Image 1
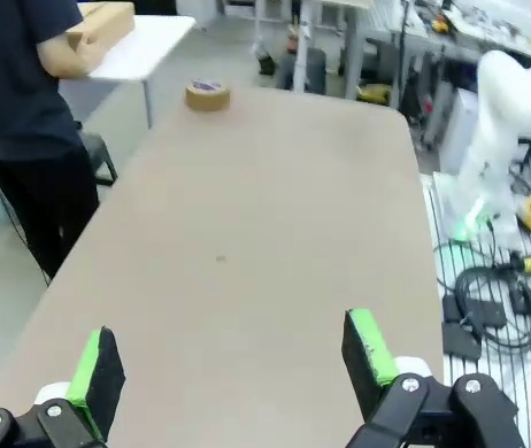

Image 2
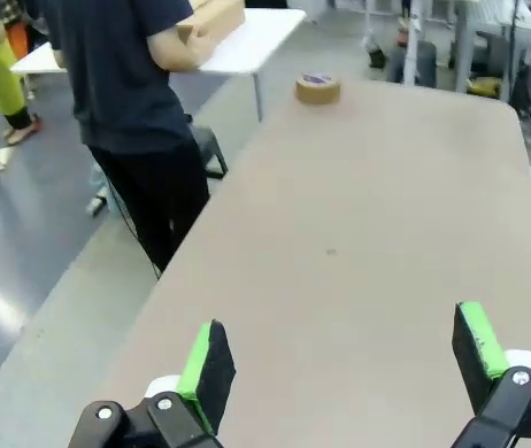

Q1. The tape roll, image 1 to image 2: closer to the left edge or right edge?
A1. Right edge.

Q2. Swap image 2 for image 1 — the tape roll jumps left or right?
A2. Left.

